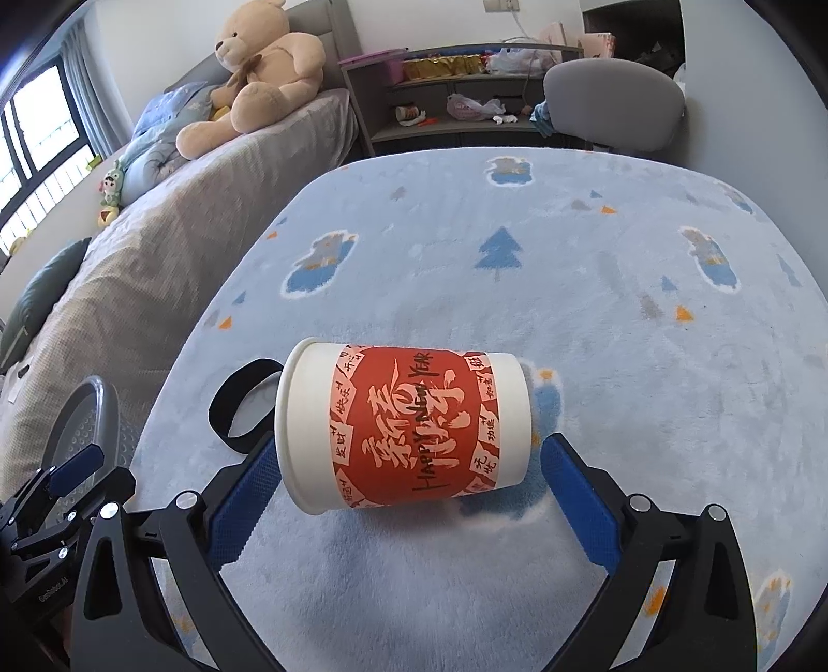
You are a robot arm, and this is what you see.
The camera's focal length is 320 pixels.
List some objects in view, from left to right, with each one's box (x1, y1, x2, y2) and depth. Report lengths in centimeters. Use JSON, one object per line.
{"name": "black strap loop", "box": [209, 358, 284, 455], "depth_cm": 17.3}
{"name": "red white paper cup", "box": [274, 339, 531, 514], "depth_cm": 9.3}
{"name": "gray shelf", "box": [371, 117, 536, 143], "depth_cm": 98.7}
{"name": "red white paper cup", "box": [395, 105, 420, 121], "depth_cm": 104.3}
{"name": "clear plastic bag", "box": [447, 94, 506, 121], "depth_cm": 88.5}

